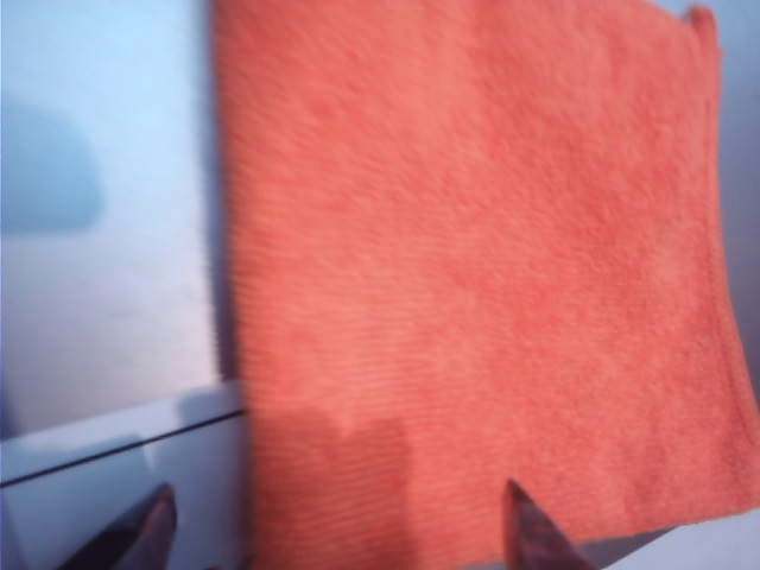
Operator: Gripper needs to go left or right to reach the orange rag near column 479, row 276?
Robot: Right.
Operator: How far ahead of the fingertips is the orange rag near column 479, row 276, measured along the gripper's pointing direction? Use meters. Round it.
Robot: Around 0.06 meters.
